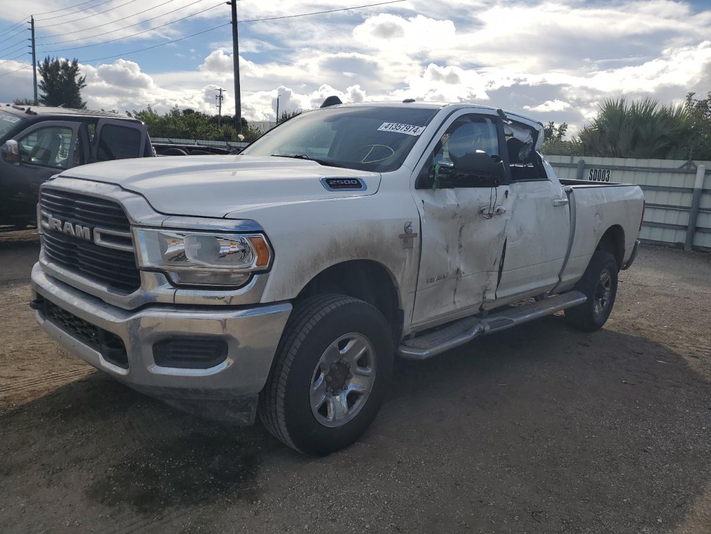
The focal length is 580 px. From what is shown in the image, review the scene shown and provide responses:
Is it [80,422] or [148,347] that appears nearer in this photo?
[148,347]

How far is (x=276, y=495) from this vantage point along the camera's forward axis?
9.00ft

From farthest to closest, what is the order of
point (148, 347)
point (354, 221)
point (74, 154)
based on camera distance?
point (74, 154)
point (354, 221)
point (148, 347)

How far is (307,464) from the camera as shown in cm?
302

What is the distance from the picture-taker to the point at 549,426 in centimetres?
368

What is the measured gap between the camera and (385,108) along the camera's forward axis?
4195 millimetres

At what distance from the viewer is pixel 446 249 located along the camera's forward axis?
365cm

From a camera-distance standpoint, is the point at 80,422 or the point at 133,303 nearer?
the point at 133,303

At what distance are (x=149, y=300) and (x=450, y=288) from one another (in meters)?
1.96

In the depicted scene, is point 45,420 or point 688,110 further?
point 688,110

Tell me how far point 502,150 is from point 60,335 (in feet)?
10.7

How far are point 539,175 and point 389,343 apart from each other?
2.38 meters

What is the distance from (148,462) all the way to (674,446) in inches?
120

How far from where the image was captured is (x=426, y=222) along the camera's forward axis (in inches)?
137

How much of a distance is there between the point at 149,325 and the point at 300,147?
1.99 m

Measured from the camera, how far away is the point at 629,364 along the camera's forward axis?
16.3 feet

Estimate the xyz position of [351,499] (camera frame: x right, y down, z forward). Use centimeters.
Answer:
(-2, 111, 275)

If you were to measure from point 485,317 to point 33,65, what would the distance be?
62534 mm

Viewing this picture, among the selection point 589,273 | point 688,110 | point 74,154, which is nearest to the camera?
point 589,273

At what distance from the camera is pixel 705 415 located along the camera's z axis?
4.00 m

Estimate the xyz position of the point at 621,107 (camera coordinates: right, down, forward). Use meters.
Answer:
(7.46, -4.48, 16.20)

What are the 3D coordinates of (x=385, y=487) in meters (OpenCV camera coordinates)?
(0.15, 1.09, 2.86)

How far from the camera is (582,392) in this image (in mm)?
4281
